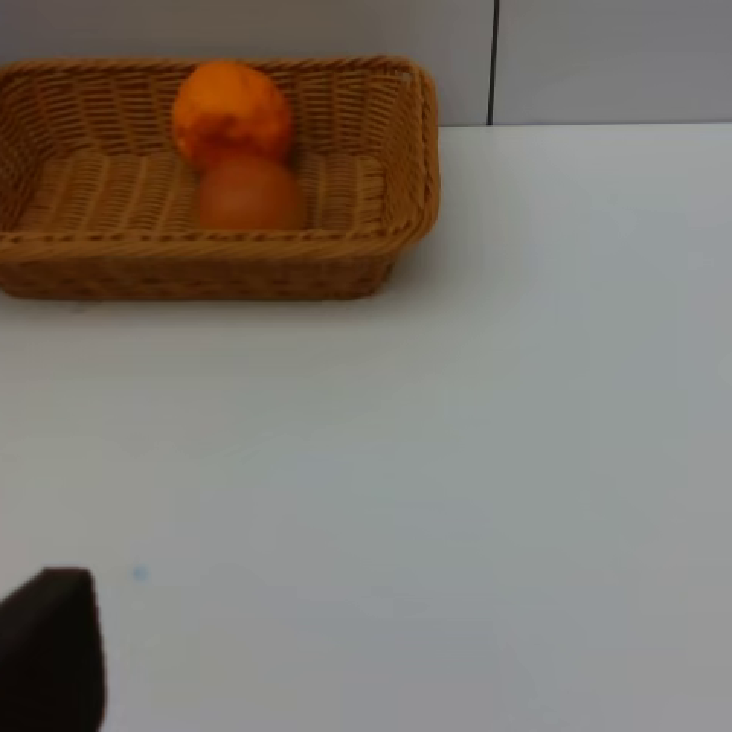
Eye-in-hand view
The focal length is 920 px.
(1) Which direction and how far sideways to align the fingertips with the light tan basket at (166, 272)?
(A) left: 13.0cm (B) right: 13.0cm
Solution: A
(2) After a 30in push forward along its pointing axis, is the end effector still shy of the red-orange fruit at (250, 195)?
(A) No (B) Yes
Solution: A
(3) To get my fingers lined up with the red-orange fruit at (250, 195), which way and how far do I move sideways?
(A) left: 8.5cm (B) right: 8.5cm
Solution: A
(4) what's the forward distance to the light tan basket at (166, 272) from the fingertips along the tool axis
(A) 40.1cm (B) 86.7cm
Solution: A
